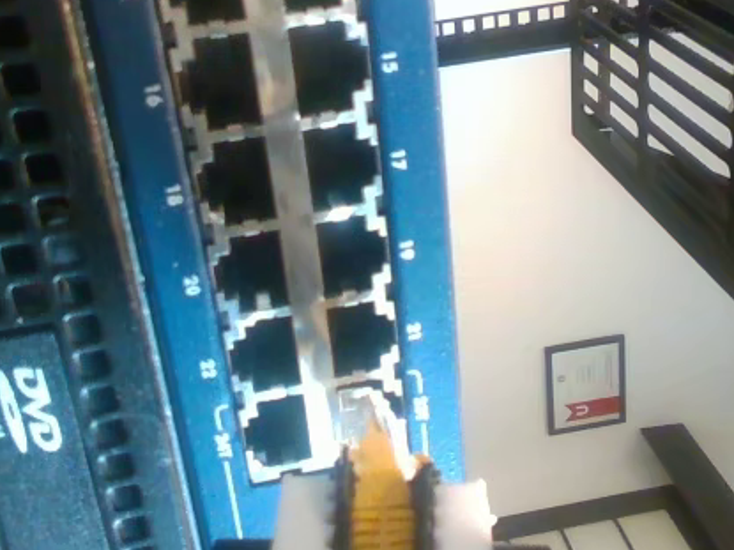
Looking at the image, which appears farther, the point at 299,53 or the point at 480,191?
the point at 480,191

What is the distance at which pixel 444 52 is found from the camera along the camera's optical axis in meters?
0.903

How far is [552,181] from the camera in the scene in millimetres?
4046

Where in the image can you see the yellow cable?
(377, 526)

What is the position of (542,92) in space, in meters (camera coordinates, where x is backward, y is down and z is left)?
(-3.877, -0.659, -0.633)

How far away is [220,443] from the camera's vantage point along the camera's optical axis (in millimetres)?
165

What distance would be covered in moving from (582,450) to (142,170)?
472.9 centimetres

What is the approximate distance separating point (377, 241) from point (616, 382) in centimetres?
459.2

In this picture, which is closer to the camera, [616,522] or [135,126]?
[135,126]

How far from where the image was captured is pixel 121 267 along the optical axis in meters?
0.139

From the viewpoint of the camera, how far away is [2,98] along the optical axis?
5.00 inches

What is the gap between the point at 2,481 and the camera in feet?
0.489

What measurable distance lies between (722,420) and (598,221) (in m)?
1.202

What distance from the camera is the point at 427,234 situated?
0.508 feet

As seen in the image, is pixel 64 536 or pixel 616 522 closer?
pixel 64 536

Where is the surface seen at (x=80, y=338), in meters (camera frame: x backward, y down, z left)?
(-0.142, 0.008, 0.037)

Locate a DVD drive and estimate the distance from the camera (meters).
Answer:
[11,397], 0.144 meters

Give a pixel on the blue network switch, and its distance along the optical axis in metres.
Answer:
(407, 112), 0.146 metres

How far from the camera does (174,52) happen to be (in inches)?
5.40

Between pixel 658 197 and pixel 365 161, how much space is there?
377 millimetres
